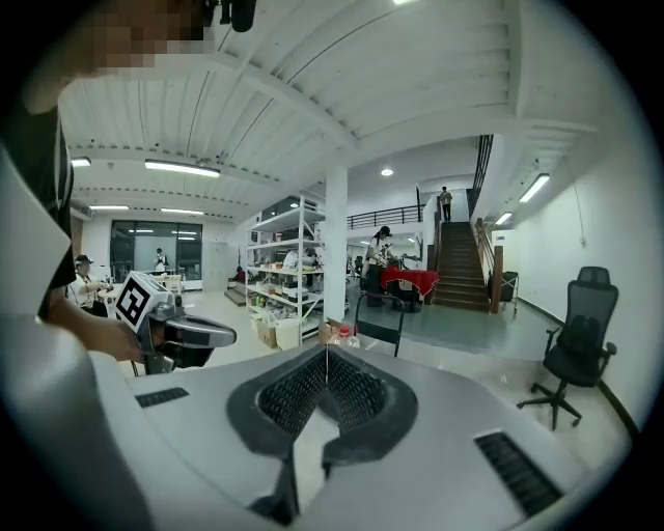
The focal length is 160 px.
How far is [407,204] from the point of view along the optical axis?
706.0cm

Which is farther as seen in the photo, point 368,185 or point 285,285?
point 368,185

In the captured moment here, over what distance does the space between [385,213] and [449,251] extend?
170.29 inches

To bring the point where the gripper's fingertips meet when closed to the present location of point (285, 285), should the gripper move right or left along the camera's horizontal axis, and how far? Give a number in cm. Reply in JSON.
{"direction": "left", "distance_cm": 61.3}

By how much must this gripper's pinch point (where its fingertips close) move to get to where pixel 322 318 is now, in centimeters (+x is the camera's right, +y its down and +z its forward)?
(-8.9, 75.4, 241.5)

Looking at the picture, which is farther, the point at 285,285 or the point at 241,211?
the point at 241,211

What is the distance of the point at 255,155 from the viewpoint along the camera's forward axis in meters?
2.10

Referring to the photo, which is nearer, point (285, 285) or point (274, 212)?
point (285, 285)

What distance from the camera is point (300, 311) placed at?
201.2 centimetres

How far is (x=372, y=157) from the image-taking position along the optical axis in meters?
1.86

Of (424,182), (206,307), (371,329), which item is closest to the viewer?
(371,329)

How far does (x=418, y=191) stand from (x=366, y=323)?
8162 mm

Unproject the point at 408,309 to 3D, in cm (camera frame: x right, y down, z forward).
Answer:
(153.1, 75.0, 274.1)

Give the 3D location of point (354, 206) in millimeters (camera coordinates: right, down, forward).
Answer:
(1569, -3778, 8842)

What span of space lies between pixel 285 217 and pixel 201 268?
186.40 inches

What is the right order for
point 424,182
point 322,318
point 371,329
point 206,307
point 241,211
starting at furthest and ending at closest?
1. point 424,182
2. point 241,211
3. point 206,307
4. point 322,318
5. point 371,329

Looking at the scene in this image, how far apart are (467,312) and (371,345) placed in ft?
6.71

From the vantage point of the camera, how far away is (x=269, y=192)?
3.48 meters

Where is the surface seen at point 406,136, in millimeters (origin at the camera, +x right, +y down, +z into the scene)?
(947, -1623, 1432)

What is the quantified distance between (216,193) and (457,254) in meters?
6.97

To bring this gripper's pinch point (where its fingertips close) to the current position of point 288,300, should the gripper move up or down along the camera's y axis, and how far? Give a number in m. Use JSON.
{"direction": "down", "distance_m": 0.366}

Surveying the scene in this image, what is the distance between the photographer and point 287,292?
214.5 cm

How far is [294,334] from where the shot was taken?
185.3 cm

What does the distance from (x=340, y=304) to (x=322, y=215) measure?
1337 mm

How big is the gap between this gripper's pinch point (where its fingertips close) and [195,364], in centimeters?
26.6

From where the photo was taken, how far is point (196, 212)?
3600mm

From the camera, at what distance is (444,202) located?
5.71 m
